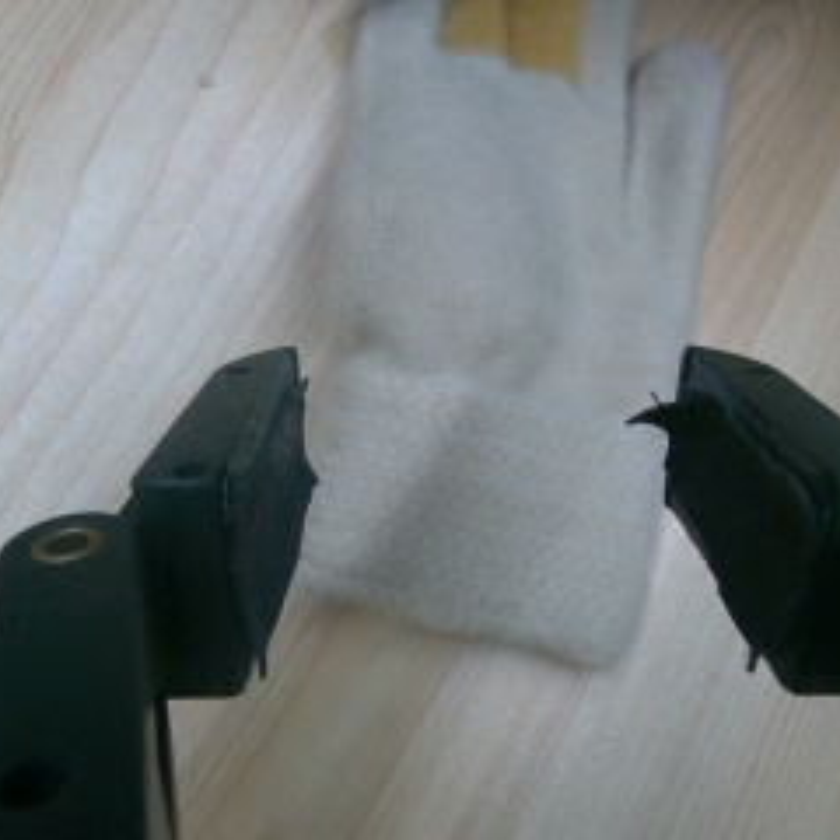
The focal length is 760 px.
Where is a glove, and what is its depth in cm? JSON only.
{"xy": [502, 264], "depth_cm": 15.9}
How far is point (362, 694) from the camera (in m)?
0.16
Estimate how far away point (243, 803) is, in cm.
14.8
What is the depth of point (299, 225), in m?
0.18
